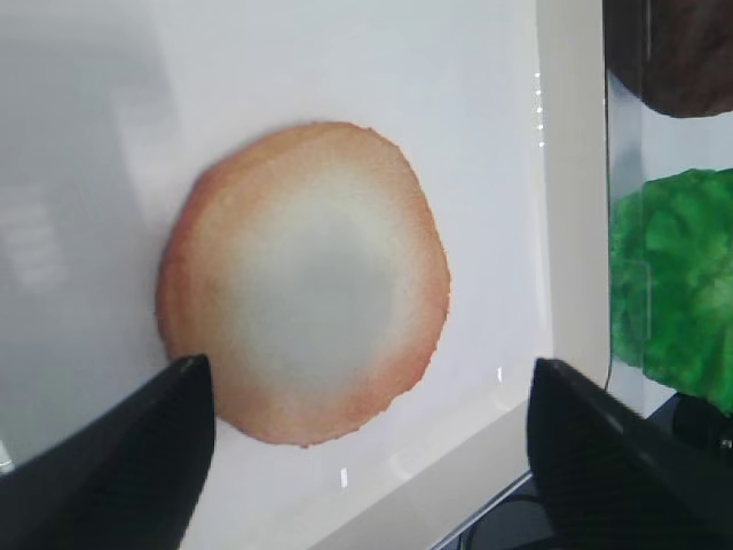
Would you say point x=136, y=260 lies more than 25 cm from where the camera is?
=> nope
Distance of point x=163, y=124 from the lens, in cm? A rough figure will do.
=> roughly 15 cm
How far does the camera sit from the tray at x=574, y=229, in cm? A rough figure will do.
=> roughly 24 cm
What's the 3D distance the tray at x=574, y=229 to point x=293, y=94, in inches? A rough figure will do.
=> roughly 6 in
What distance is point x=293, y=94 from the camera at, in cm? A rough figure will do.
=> roughly 17 cm
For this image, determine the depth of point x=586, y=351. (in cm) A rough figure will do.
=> roughly 26 cm
